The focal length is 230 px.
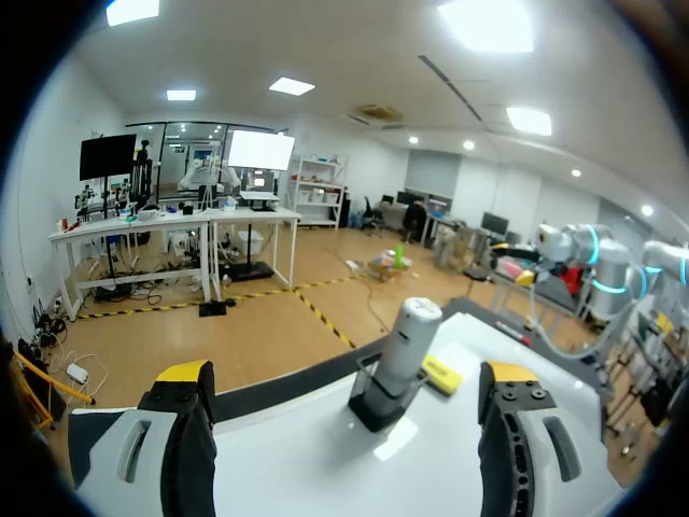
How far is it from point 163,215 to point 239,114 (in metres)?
4.244

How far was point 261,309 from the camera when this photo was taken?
1784mm

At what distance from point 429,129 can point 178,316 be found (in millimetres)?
4733

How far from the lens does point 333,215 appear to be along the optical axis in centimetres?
517.2

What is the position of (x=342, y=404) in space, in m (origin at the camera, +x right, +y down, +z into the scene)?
(-0.011, 0.215, 0.310)

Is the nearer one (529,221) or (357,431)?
(357,431)

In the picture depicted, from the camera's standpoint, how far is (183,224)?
1295 mm

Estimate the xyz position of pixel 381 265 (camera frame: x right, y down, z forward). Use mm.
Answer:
(373, -12, 2669)

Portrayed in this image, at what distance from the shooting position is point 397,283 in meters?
2.814

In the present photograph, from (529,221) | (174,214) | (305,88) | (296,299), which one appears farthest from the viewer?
(529,221)

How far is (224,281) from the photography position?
2028 millimetres

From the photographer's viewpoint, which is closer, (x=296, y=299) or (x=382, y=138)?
(x=296, y=299)

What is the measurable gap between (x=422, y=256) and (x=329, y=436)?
14.145ft

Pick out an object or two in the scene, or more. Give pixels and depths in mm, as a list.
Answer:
- probe (404, 345): 229 mm

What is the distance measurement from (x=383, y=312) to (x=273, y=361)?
115.5 cm

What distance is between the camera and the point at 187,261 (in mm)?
2235

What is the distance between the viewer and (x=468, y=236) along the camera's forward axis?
404.3cm

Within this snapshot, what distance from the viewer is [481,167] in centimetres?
395.0
